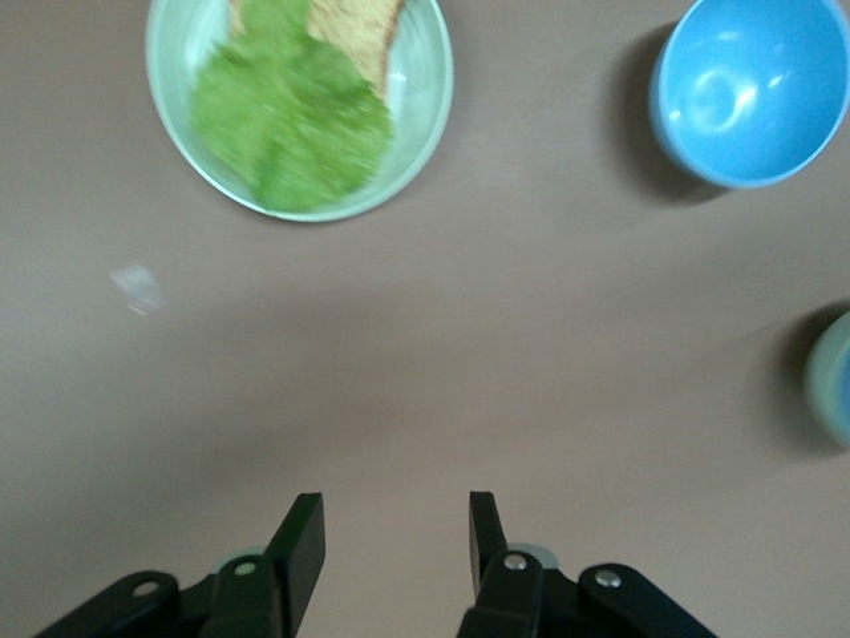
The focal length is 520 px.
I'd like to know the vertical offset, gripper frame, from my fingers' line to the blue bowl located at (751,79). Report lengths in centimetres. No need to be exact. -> up by 22 centimetres
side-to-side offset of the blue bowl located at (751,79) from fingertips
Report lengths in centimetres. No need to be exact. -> right by 25 centimetres
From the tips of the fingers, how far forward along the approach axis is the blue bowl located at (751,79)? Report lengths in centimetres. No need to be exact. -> 23 centimetres
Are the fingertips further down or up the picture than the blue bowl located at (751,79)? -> down
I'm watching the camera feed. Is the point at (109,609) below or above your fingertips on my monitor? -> below
